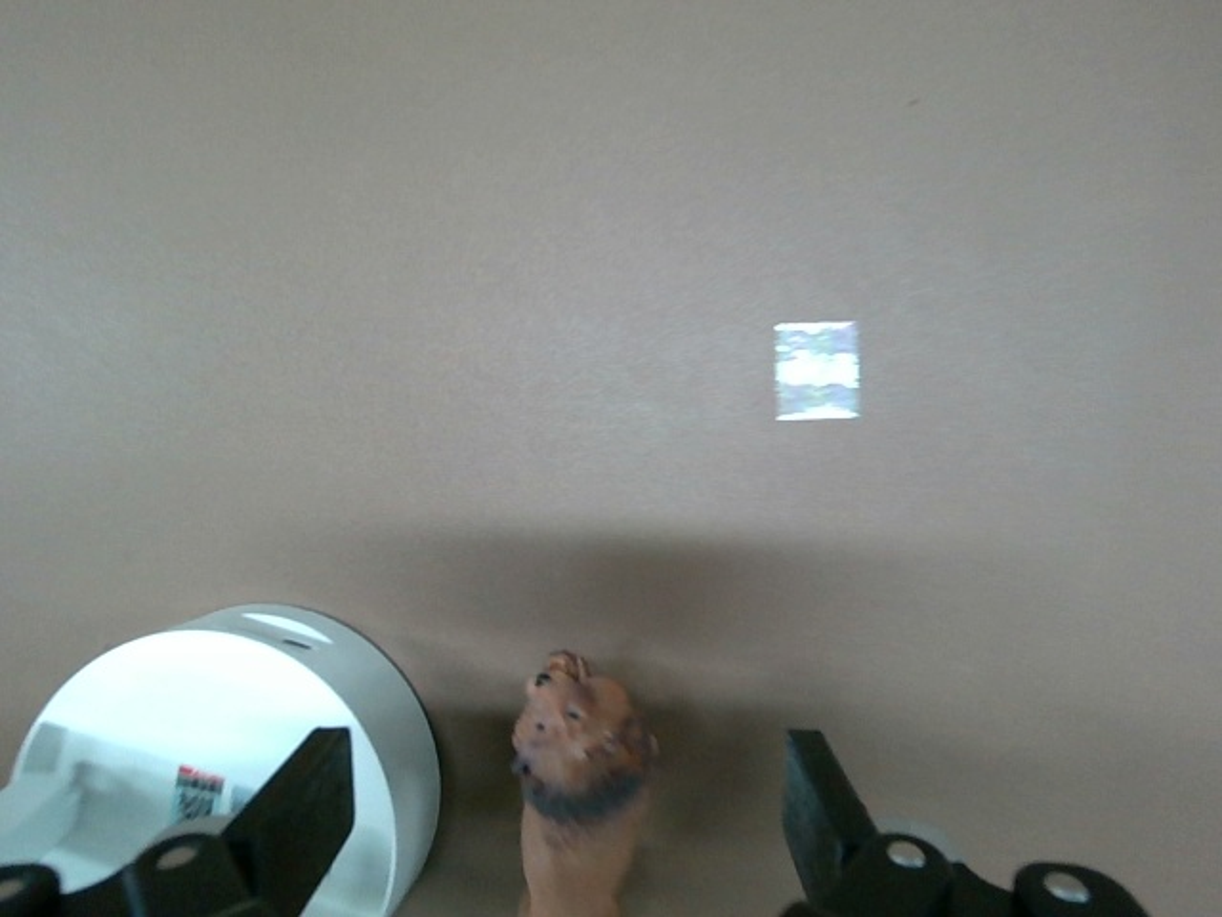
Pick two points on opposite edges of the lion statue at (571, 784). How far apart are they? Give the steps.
Actual size: about 3.1 cm
Edges: (520, 784), (650, 784)
Size in the image = 650 - 520 = 130 px
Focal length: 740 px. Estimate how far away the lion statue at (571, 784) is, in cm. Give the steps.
Depth = focal length * actual size / size in the image = 740 * 3.1 / 130 = 17.6 cm
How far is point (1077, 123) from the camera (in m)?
0.221
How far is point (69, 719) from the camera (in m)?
0.212
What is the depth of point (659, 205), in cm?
23.1
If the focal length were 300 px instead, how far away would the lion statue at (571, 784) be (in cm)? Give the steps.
Depth = focal length * actual size / size in the image = 300 * 3.1 / 130 = 7.2 cm
